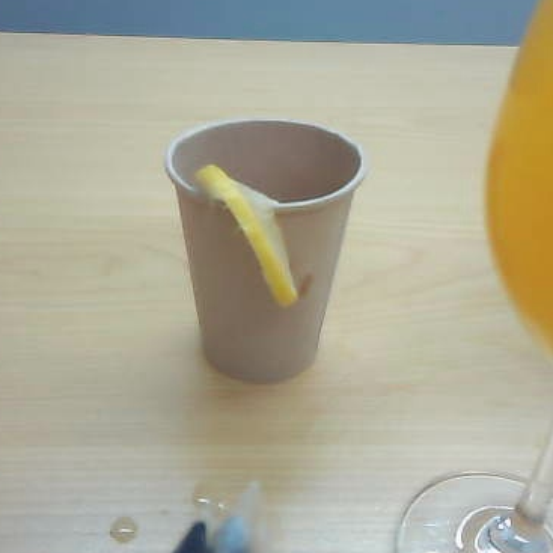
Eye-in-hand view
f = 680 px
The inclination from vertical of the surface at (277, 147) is 12 degrees.
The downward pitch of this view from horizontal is 36 degrees.
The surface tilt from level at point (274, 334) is 81 degrees.
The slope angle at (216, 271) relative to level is 81 degrees.
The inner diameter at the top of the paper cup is 7.0 cm.
